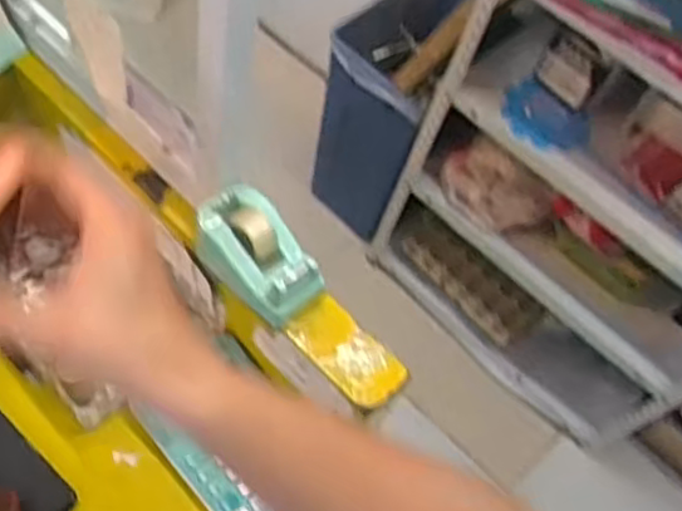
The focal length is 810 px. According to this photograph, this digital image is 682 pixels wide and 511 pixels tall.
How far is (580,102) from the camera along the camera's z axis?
4.242ft

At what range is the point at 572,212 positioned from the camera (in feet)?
4.569

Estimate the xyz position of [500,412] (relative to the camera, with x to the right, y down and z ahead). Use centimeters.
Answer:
(31.1, 32.6, 172.2)

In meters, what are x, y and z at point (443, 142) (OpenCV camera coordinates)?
(0.157, -0.184, 1.403)

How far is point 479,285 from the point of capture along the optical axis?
1622 mm

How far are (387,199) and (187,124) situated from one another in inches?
40.21

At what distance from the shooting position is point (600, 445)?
1.668m

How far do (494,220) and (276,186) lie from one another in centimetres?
75.4

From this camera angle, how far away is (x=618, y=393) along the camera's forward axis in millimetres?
1632

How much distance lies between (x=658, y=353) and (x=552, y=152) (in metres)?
0.410

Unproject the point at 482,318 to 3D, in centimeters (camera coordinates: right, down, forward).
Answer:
(25.9, 12.6, 163.3)

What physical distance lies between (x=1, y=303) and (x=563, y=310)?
1288 millimetres

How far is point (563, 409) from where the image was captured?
5.519 feet

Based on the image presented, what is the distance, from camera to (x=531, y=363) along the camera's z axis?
5.503 feet

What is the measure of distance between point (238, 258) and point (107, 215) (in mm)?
207

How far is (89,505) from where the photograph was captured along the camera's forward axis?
61.0cm

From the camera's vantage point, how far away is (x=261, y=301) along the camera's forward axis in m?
0.580

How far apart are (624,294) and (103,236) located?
1.202m
